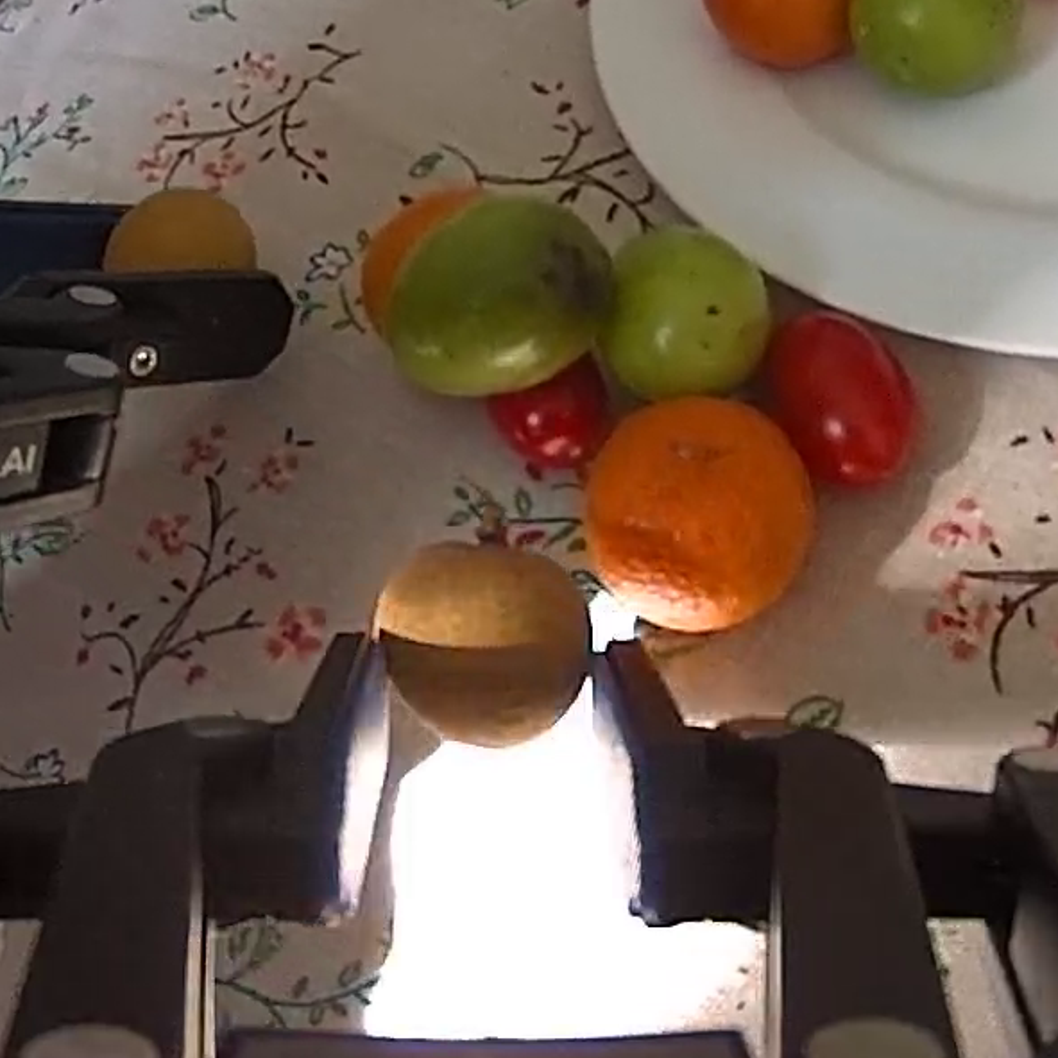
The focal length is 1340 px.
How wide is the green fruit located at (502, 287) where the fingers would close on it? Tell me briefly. 33 mm, roughly.
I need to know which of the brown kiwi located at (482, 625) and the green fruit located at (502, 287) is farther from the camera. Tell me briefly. Looks like the green fruit.
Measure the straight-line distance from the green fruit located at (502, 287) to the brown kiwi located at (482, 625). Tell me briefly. roughly 63 mm
